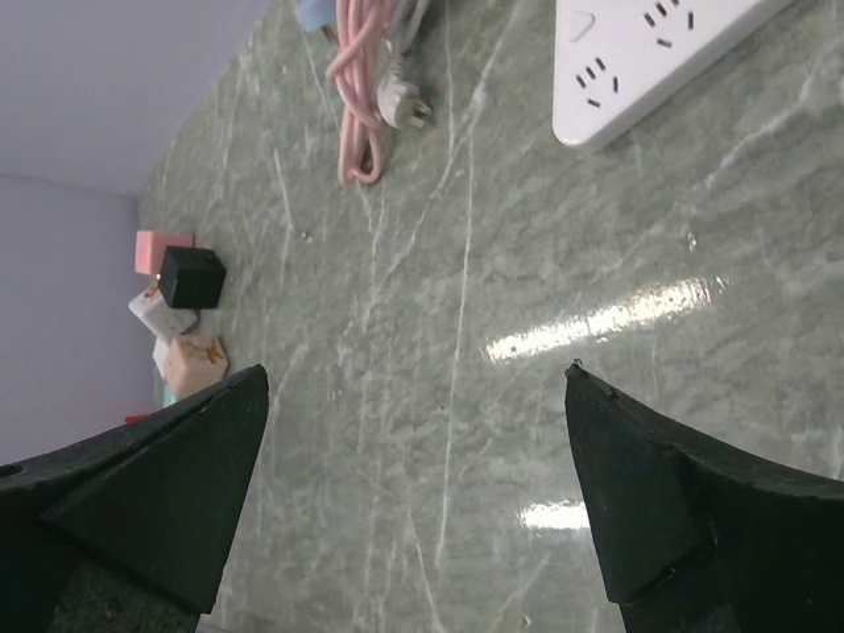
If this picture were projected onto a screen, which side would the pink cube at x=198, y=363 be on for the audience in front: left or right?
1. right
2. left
2.
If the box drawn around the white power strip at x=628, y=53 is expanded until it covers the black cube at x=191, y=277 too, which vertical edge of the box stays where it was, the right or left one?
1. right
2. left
1.
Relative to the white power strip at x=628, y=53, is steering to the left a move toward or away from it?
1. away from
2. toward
1.
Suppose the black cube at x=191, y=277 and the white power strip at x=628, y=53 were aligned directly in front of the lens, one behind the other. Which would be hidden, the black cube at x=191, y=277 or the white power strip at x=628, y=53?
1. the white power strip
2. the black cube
2.
